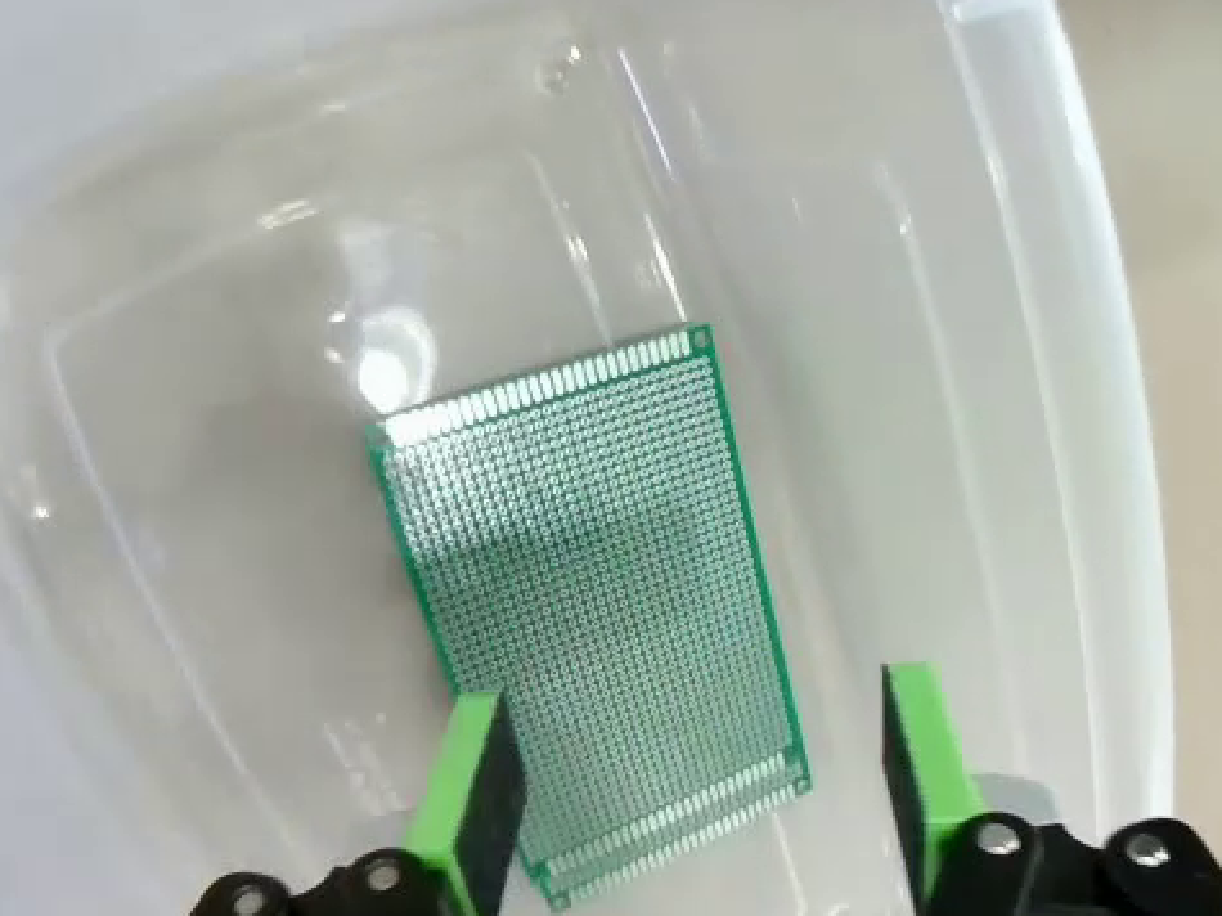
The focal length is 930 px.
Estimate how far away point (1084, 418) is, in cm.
14.3
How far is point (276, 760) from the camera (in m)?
0.195
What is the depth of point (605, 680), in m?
0.222
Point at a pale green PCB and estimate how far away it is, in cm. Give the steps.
Position in the image: (600, 603)
Endpoints: (444, 671), (766, 573)
Size in pixels = √((766 − 444)² + (671 − 573)²) = 337 px
True size ≈ 8.3 cm
Depth = focal length × true size ÷ size in pixels = 930 × 8.3 ÷ 337 = 22.9 cm
